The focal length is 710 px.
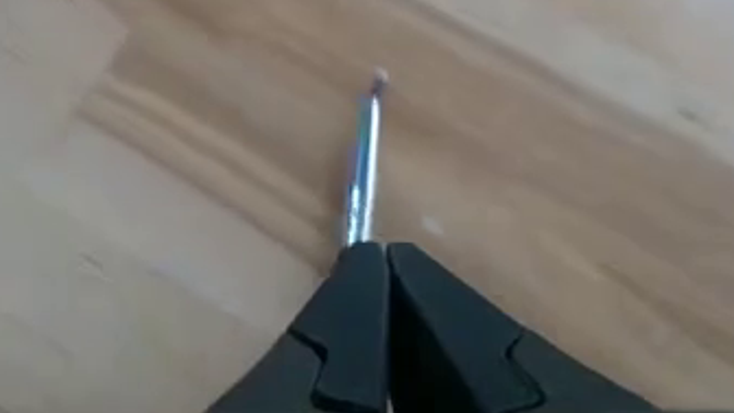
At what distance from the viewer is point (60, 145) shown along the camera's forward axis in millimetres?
136

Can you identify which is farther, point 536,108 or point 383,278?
point 536,108

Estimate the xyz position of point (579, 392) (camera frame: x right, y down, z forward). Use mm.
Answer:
(19, 16, 66)

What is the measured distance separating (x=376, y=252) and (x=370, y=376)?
3.6 centimetres

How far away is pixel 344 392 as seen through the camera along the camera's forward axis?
0.06 m

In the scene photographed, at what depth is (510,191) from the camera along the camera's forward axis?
14.3cm

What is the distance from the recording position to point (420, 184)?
0.463ft

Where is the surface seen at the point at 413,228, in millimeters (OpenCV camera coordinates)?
(9, 4, 139)

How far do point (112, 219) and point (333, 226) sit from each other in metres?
0.04

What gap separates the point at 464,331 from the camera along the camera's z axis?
0.08 metres

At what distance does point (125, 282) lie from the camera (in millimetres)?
132

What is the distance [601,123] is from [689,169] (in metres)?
0.02

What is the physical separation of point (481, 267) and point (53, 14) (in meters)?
0.10

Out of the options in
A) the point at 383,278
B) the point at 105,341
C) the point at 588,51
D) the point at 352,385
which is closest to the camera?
the point at 352,385

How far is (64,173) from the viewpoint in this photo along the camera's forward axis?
135 millimetres

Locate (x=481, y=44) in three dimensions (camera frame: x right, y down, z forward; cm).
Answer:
(2.4, -3.4, 14.9)

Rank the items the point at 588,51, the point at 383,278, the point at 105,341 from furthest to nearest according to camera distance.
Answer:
the point at 588,51
the point at 105,341
the point at 383,278

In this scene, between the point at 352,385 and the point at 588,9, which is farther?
the point at 588,9

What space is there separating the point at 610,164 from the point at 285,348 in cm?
9.6

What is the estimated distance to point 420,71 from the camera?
146 millimetres

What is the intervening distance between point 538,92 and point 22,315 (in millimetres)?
110

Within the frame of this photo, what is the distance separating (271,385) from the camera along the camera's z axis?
0.210 feet
